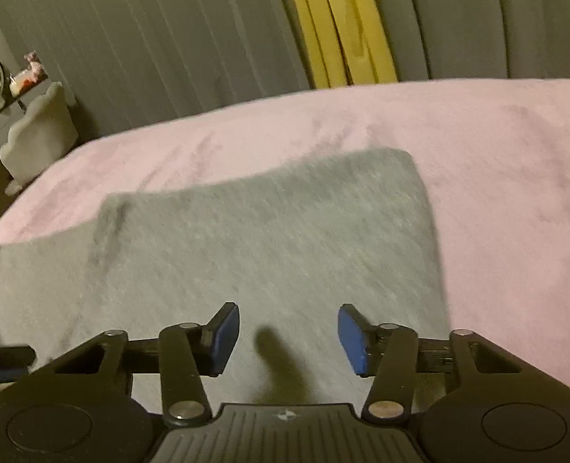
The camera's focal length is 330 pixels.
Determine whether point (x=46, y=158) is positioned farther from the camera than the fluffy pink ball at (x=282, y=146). Fluffy pink ball not visible
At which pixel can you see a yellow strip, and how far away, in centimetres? (x=336, y=6), 88 centimeters
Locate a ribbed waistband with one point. Ribbed waistband not found
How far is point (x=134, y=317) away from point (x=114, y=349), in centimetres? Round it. 17
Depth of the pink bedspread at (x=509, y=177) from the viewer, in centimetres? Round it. 26
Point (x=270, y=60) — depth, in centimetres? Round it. 109
